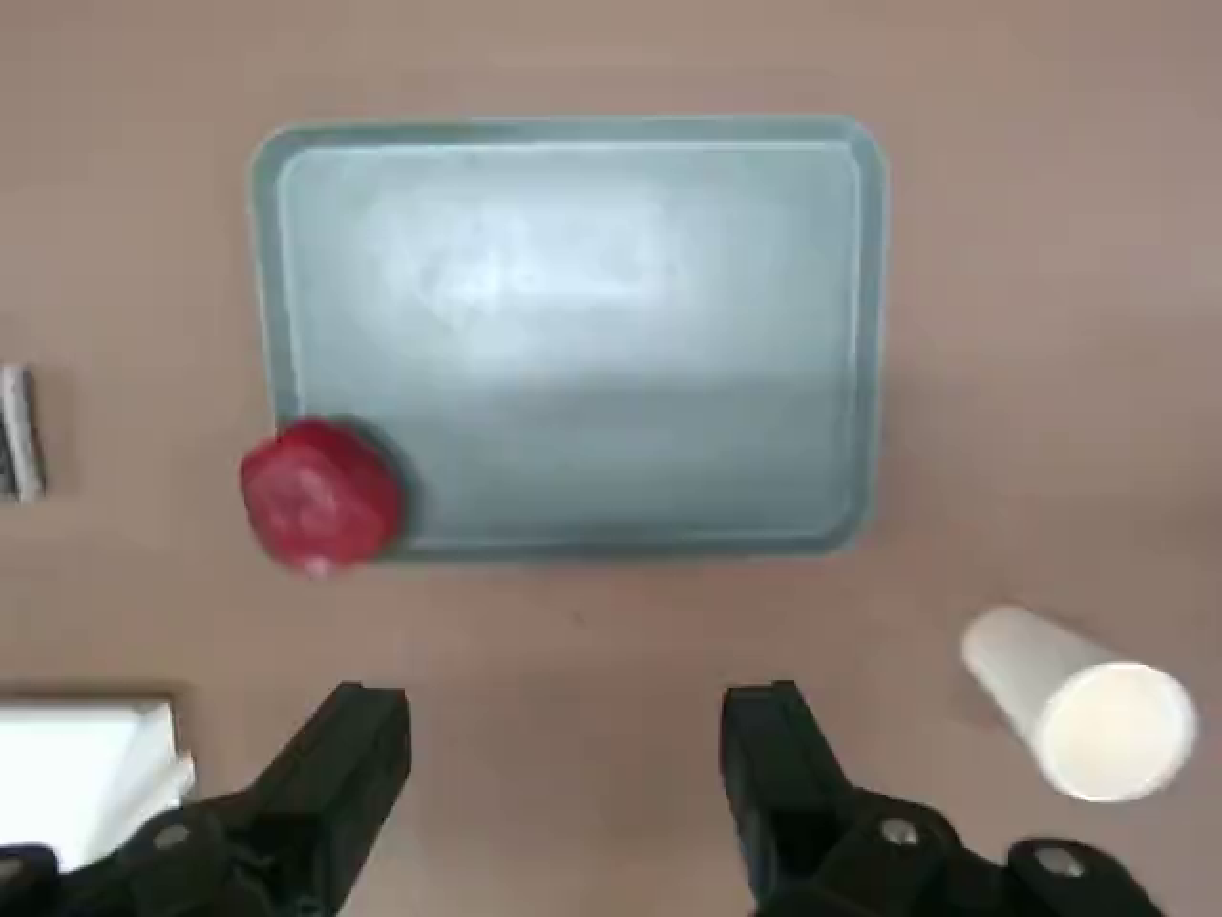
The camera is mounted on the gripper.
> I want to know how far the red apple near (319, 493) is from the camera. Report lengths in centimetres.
37.6 centimetres
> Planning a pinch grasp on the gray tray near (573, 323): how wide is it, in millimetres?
251 millimetres
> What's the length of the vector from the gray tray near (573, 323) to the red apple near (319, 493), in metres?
0.168 metres
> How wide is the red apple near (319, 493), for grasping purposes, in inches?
3.1 inches
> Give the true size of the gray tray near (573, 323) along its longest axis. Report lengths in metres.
0.361 metres
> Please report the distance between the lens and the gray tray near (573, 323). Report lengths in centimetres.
42.8 centimetres
